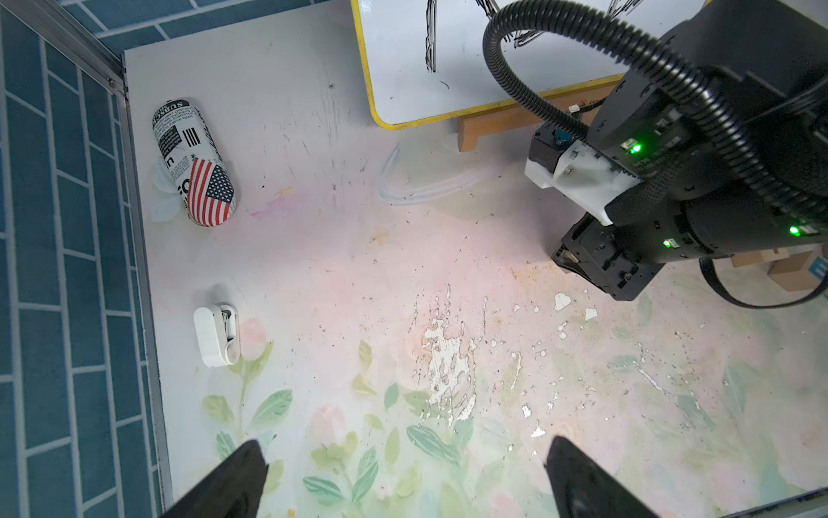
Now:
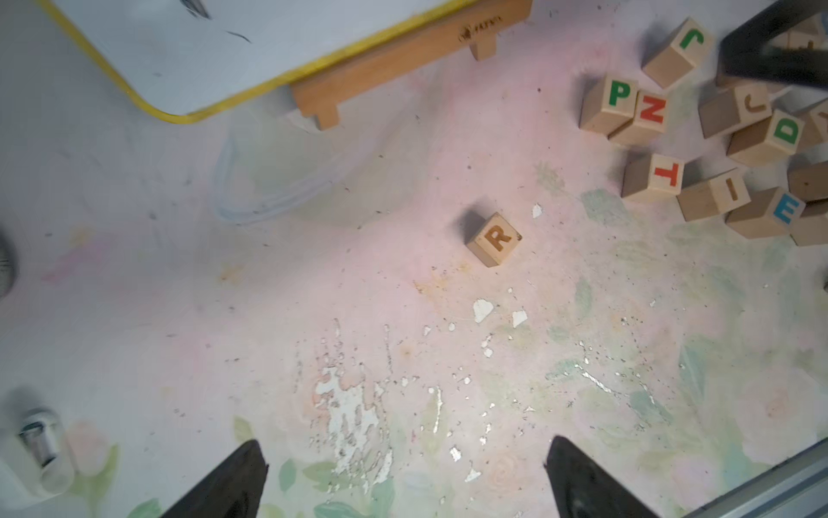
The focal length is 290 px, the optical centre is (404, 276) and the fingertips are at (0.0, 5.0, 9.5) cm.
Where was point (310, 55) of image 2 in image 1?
[478, 103]
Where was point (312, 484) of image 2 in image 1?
[408, 407]
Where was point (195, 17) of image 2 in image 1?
[428, 69]
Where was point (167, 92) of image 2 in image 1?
[389, 109]
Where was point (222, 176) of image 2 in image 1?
[386, 169]
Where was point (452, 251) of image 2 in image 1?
[543, 253]
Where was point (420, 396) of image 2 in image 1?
[504, 358]
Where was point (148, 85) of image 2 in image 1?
[383, 102]
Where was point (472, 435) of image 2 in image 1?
[542, 399]
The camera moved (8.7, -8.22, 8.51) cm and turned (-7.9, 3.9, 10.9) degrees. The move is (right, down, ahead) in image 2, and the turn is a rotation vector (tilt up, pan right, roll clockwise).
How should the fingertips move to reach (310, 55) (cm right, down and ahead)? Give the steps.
Same point in image 1: (478, 103)
Lens distortion: small
Without the rotation = (478, 103) rotated by (7.9, -3.9, -10.9) degrees = (423, 36)
Disparity in x = 423 − 310 = 113 px
Pixels from centre = 423 − 404 = 19 px
Depth = (focal length × move right − pixels from centre × move ahead) / disparity = (290 × 8.7 − 19 × 8.51) / 113 = (2523 − 161.69) / 113 = 2361.31 / 113 = 20.9 cm
Right of the camera ≈ -6.8 cm
Down from the camera ≈ -14.9 cm
From the fingertips = (right, down, depth) − fingertips = (-6.8, -14.9, 20.9) − (0.0, 5.0, 9.5) = (-6.8, -19.9, 11.4) cm
Between the fingers? no
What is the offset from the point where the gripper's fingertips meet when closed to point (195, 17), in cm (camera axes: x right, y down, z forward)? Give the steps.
Same point in image 1: (428, 69)
Lens distortion: small
Without the rotation = (428, 69) rotated by (7.9, -3.9, -10.9) degrees = (362, 2)
Disparity in x = 362 − 195 = 167 px
Pixels from centre = 362 − 404 = -42 px
Depth = (focal length × move right − pixels from centre × move ahead) / disparity = (290 × 8.7 − (-42) × 8.51) / 167 = (2523 − (-357.42)) / 167 = 2880.42 / 167 = 17.2 cm
Right of the camera ≈ -12.3 cm
Down from the camera ≈ -14.4 cm
From the fingertips = (right, down, depth) − fingertips = (-12.3, -14.4, 17.2) − (0.0, 5.0, 9.5) = (-12.3, -19.4, 7.7) cm
Between the fingers? no
